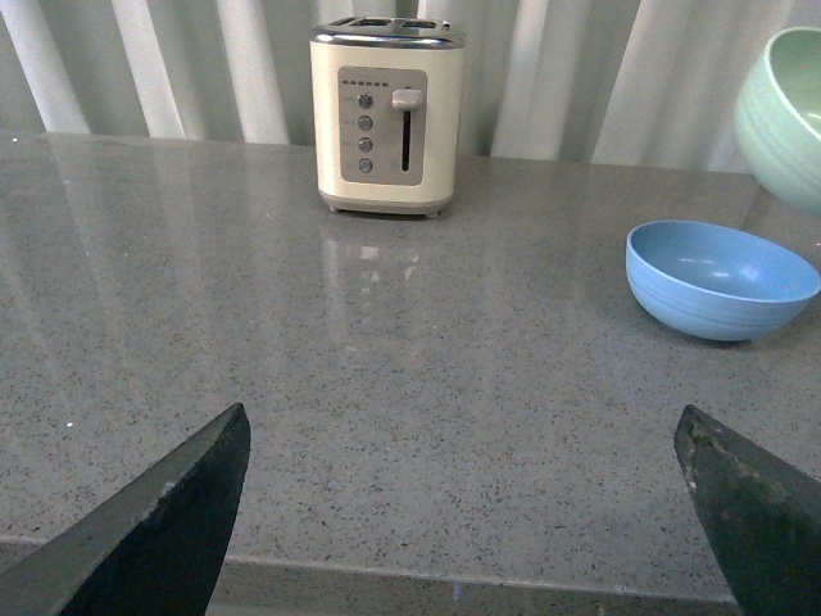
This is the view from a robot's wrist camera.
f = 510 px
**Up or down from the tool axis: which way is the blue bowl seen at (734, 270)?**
down

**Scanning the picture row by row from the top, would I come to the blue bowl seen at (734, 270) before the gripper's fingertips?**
yes

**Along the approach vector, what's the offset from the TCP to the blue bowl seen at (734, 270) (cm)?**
31.4 centimeters

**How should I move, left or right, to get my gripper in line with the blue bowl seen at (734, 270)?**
right

